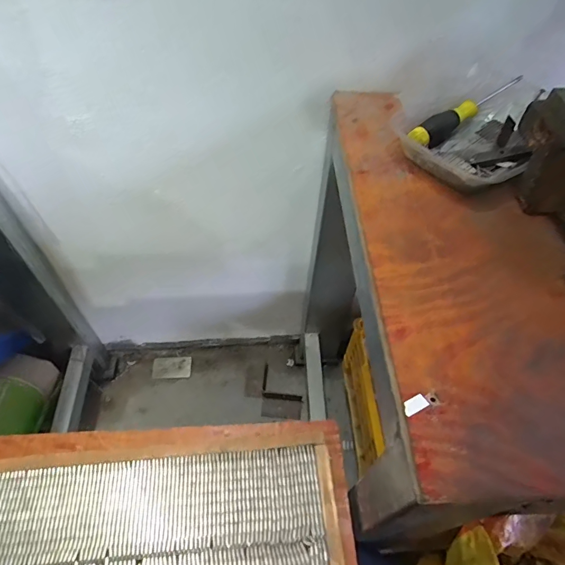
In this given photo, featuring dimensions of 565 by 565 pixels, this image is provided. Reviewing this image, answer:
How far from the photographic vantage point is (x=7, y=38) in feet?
1.581

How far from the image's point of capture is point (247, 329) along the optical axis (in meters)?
1.098

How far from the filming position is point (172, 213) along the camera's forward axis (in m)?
0.730

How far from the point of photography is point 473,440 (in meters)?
0.282

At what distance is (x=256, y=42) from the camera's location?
1.800 feet

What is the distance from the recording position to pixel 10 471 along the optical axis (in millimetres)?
424

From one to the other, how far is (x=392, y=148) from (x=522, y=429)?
329 millimetres

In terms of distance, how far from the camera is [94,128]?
1.952 ft

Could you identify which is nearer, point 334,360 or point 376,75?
point 376,75

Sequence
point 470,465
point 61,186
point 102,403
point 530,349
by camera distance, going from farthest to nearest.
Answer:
point 102,403 → point 61,186 → point 530,349 → point 470,465

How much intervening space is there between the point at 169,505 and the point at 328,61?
22.31 inches

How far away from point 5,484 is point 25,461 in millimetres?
25

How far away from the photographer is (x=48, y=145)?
0.592 meters

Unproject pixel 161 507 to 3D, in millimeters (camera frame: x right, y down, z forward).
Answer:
(-122, 227, 411)

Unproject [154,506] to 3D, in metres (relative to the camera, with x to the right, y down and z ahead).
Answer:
(-0.129, 0.226, 0.412)

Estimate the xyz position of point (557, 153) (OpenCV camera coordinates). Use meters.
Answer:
(0.238, -0.112, 0.352)

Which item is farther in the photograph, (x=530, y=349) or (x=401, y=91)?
(x=401, y=91)

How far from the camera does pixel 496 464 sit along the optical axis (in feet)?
0.901

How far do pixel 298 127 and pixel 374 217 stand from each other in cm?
27.4

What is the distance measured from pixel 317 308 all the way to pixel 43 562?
2.713 ft

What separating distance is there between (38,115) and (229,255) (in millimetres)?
397

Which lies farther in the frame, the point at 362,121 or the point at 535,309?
the point at 362,121

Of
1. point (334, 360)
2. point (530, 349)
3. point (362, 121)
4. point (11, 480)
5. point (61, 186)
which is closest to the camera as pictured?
point (530, 349)
